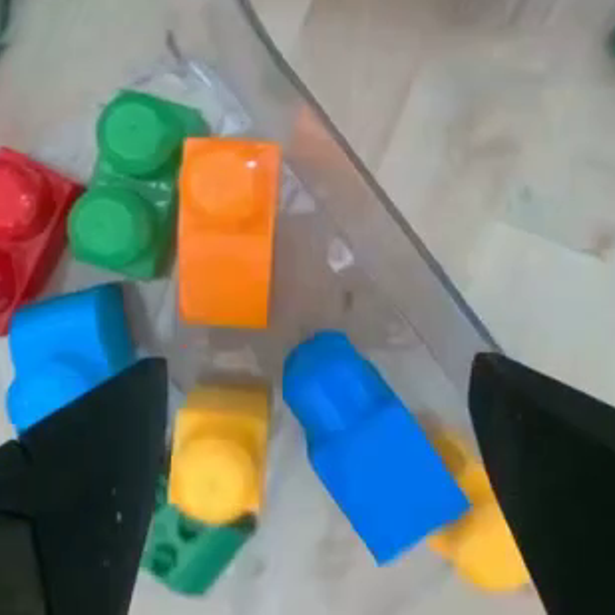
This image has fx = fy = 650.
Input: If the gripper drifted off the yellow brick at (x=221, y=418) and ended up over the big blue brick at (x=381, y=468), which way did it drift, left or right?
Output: right
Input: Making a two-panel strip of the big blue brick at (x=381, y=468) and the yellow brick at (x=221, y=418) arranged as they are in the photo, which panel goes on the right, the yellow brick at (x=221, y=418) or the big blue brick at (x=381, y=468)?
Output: the big blue brick
